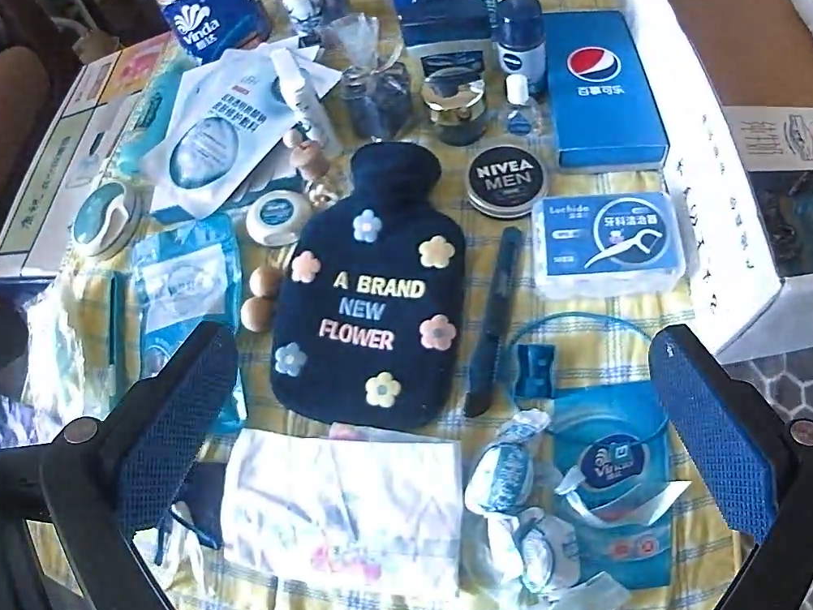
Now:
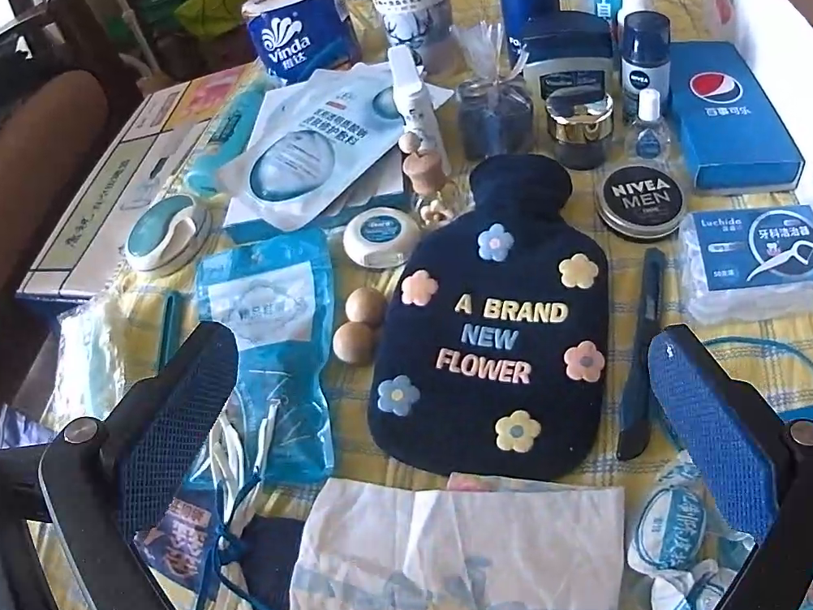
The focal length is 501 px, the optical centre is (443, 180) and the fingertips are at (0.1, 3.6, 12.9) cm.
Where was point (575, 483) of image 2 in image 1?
[429, 435]
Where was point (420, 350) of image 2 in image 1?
[307, 320]
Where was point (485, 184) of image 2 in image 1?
[360, 171]
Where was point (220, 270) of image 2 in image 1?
[150, 254]
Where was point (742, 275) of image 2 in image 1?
[580, 262]
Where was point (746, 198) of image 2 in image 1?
[610, 176]
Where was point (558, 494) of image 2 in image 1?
[409, 445]
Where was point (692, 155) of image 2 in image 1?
[556, 137]
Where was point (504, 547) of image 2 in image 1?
[370, 486]
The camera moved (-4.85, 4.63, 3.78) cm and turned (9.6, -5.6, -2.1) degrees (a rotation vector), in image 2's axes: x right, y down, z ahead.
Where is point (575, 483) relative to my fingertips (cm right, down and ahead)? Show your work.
In image 1: (429, 435)
Lens distortion: too large to triangulate
Estimated depth ≈ 18.7 cm
Right of the camera ≈ 5.9 cm
Down from the camera ≈ 13.5 cm
Offset = (right, down, depth) - fingertips = (5.9, 13.5, 18.7) - (0.1, 3.6, 12.9) = (5.8, 9.9, 5.8) cm
If I closed now, would that point be between the fingertips? no
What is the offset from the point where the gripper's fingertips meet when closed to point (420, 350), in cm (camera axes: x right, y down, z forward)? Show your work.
In image 1: (307, 320)
Lens distortion: too large to triangulate
Estimated depth ≈ 24.1 cm
Right of the camera ≈ -1.1 cm
Down from the camera ≈ 8.5 cm
Offset = (right, down, depth) - fingertips = (-1.1, 8.5, 24.1) - (0.1, 3.6, 12.9) = (-1.2, 4.9, 11.2) cm
If I closed now, would that point be between the fingertips? no
